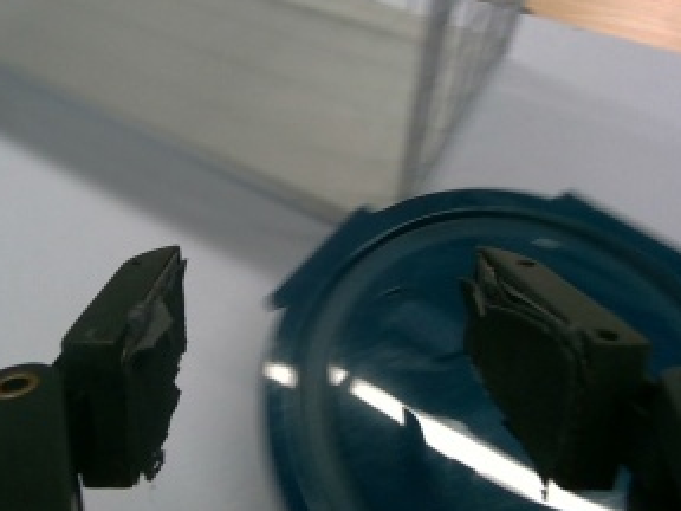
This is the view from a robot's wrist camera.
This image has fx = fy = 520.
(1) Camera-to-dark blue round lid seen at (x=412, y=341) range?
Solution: 6.5 inches
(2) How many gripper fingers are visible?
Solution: Two
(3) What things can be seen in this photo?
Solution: A shiny dark blue round object, a pale boxy object with see-through edges, and two black gripper fingers are in view over a light grey surface.
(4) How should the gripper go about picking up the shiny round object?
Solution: Close the fingers gently on its rim or one of the tabs sticking out from it, since the smooth, glossy surface could slip.
